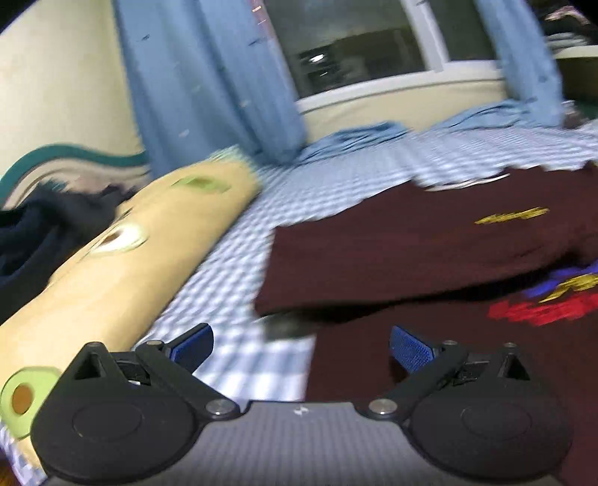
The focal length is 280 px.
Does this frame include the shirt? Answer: yes
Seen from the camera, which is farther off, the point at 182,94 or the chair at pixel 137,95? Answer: chair not found
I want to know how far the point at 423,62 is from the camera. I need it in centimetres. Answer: 110.8
